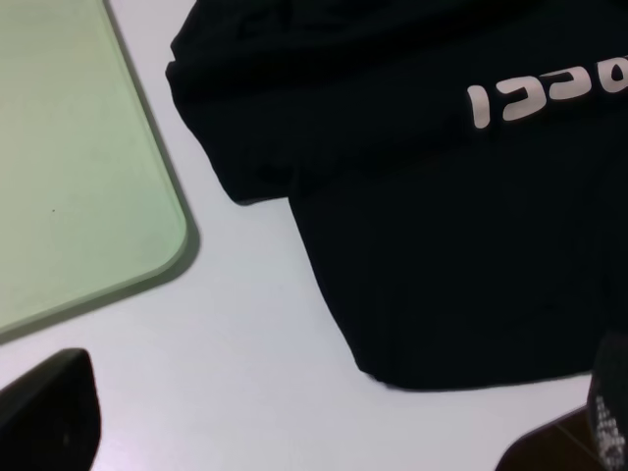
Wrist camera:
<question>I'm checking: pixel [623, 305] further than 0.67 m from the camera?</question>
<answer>no</answer>
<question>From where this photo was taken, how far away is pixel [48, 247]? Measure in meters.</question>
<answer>approx. 0.418 m</answer>
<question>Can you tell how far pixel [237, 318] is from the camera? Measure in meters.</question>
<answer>approx. 0.388 m</answer>
